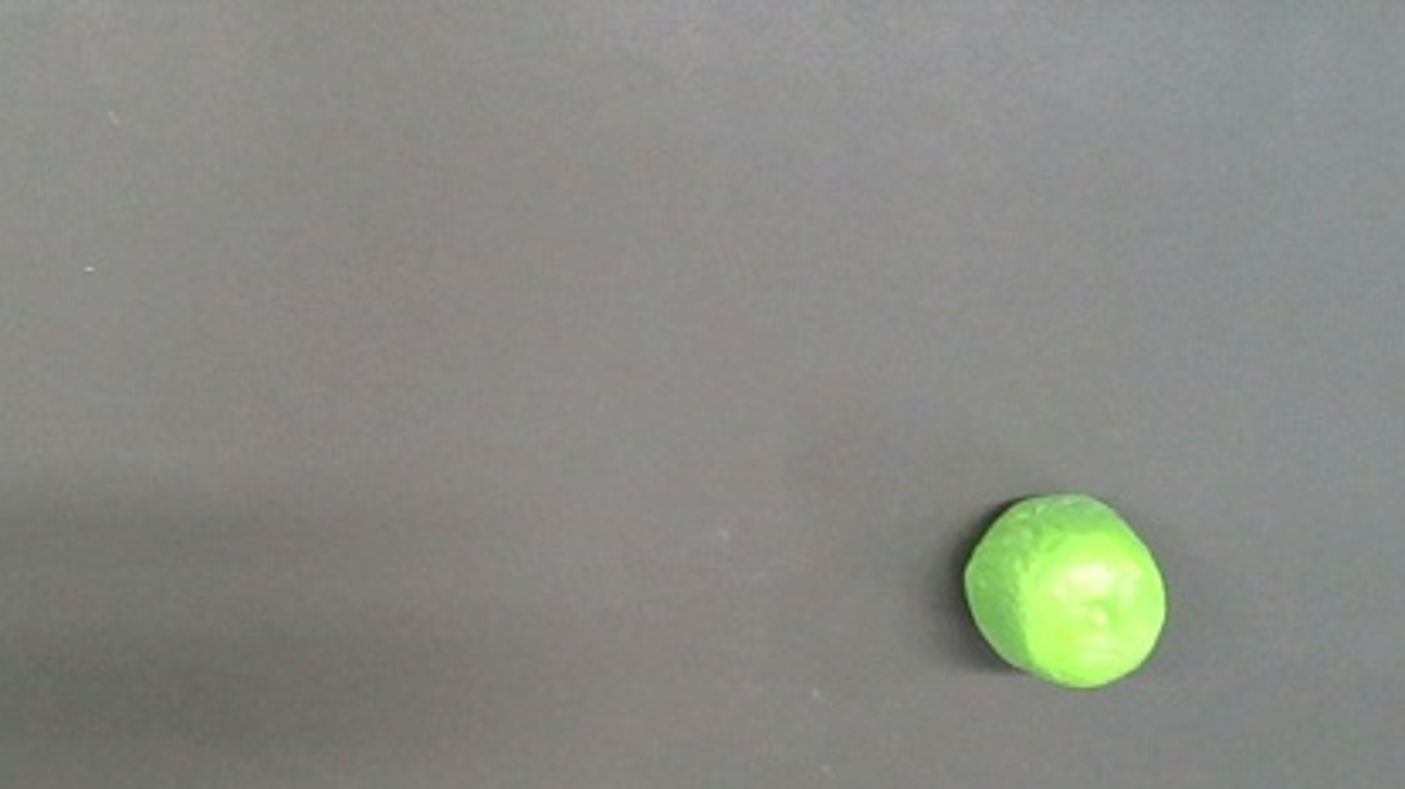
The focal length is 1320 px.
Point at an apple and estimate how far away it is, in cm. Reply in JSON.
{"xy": [1071, 590], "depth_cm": 50.7}
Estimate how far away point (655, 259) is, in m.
0.55
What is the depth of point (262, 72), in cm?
53.1
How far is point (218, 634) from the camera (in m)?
0.58
